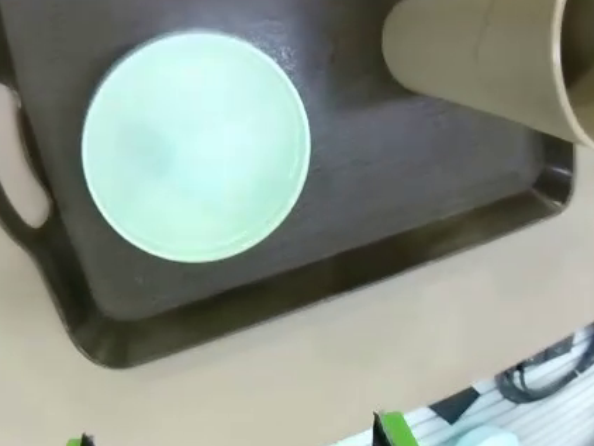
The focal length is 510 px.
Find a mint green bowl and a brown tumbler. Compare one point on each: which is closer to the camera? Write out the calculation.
Mint green bowl: at (196, 147), depth ~ 27.5 cm
Brown tumbler: at (518, 44), depth ~ 17.6 cm
Depths: 17.6 < 27.5
Closer to the camera: brown tumbler
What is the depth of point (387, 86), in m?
0.316
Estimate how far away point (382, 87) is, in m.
0.315
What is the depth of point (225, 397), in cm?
37.3
